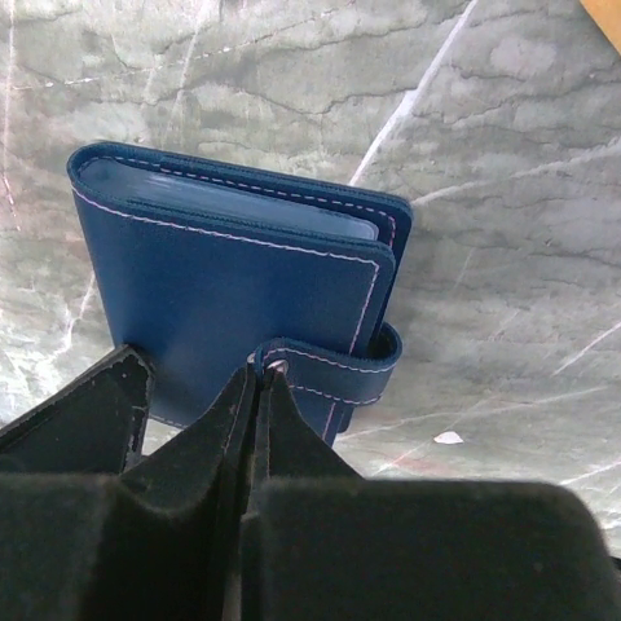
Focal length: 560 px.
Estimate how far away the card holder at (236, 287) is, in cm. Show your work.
True size ≈ 7.3 cm
Edges: (96, 278), (385, 312)
Size in pixels = √((385 − 96)² + (312 − 278)²) = 291 px
Distance = focal length × true size / size in pixels = 560 × 7.3 / 291 = 14.0 cm
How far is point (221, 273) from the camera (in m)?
0.131
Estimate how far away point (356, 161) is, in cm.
11.9
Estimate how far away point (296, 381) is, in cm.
15.5
